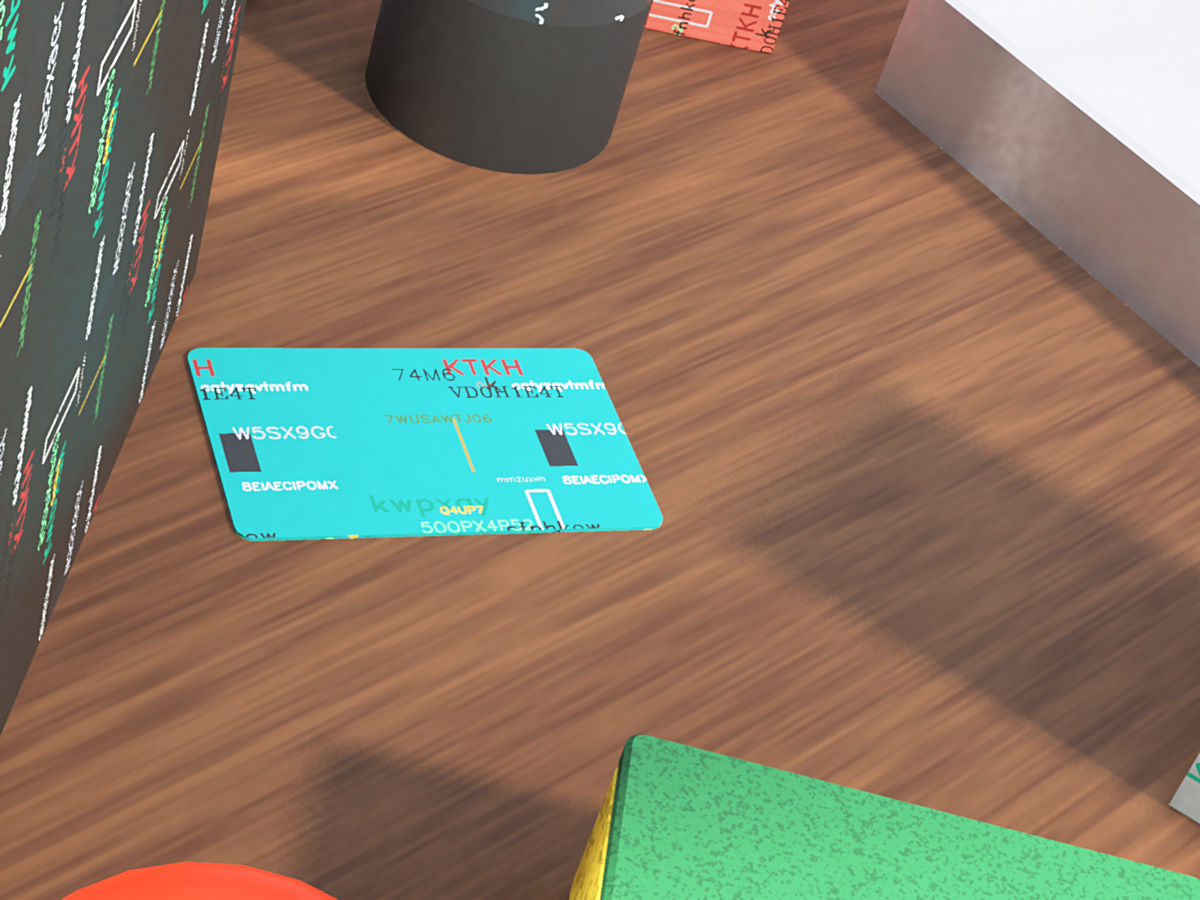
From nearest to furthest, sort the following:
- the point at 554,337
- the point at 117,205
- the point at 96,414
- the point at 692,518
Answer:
the point at 117,205
the point at 96,414
the point at 692,518
the point at 554,337

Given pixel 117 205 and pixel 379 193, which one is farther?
pixel 379 193

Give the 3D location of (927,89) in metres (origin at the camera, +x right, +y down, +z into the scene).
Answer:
(0.082, -0.090, 0.631)

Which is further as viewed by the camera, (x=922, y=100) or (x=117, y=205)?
(x=922, y=100)

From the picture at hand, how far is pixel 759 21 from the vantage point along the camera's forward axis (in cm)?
63.8

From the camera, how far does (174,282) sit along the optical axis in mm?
486

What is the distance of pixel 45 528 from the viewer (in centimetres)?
40.0

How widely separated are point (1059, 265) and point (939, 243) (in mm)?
31

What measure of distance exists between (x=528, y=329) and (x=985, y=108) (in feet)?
0.491

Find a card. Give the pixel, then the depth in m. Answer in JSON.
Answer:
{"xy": [417, 442], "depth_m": 0.496}

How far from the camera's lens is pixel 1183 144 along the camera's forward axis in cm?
65.9

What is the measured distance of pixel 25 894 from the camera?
39.3 centimetres

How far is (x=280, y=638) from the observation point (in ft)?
1.469

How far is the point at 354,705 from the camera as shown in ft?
1.444

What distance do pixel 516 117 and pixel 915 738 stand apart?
178mm

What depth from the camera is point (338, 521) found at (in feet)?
1.552

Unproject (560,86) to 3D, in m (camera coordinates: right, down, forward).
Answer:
(-0.009, -0.081, 0.563)

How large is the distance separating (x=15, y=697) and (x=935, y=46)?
1.008 ft
